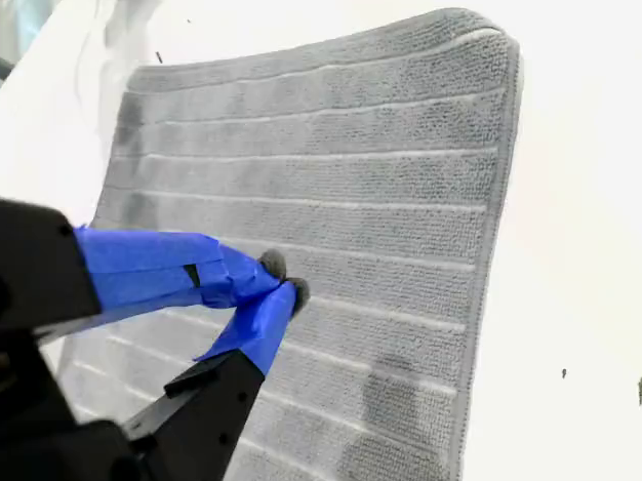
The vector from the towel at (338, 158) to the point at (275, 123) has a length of 5.4 cm.
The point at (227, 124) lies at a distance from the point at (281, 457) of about 19.1 cm.
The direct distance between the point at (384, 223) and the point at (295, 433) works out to 10.3 cm.
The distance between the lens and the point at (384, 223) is 21.0 cm.
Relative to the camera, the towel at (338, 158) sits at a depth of 23.2 cm.
